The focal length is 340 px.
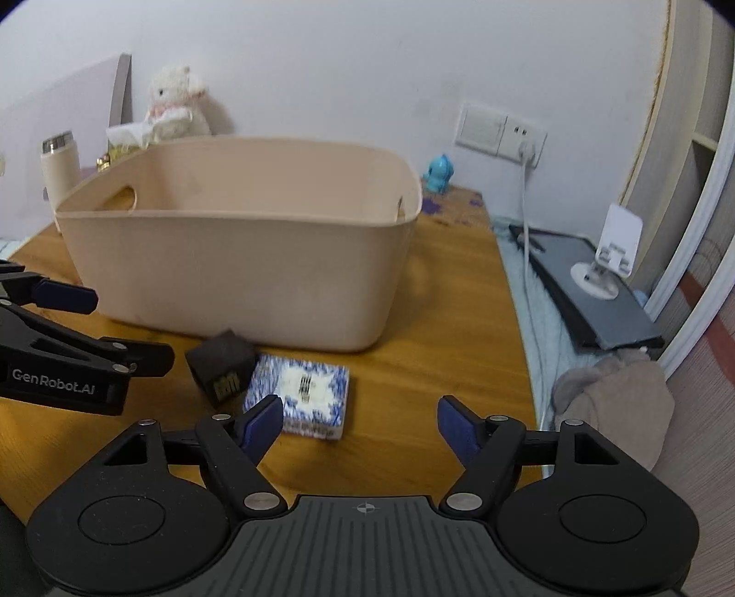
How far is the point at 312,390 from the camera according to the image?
0.213m

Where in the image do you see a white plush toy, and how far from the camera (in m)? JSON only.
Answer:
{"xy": [177, 104], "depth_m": 0.497}

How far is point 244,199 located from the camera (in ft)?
1.189

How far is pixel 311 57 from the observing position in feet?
1.661

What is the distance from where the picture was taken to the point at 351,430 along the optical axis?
21.9 centimetres

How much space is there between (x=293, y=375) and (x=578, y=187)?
0.687 meters

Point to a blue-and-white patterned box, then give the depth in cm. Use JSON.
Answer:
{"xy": [303, 395], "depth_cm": 20.9}

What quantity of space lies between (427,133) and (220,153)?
41.9 centimetres

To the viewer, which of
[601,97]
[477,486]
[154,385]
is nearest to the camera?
[477,486]

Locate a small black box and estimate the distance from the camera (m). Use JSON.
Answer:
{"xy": [223, 363], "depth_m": 0.209}

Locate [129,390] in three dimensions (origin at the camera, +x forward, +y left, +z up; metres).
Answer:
(0.210, 0.179, -0.052)

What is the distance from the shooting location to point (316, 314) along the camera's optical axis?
228 millimetres

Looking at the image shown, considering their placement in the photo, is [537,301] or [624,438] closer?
[624,438]

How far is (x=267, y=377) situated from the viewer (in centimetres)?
21.6

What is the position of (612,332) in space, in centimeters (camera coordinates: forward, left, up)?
(41.6, -36.5, -1.7)

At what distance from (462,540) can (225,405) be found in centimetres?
20.7

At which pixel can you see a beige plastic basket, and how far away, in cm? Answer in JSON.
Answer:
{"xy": [239, 276], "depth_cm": 20.1}

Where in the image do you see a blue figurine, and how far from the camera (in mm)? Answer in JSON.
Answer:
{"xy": [439, 172], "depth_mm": 557}

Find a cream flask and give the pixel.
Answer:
[60,170]

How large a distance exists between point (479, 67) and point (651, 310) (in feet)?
1.858

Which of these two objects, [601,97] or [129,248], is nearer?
[129,248]

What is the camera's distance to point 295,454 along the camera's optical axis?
0.657ft

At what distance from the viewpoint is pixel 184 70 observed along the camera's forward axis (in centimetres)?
46.8
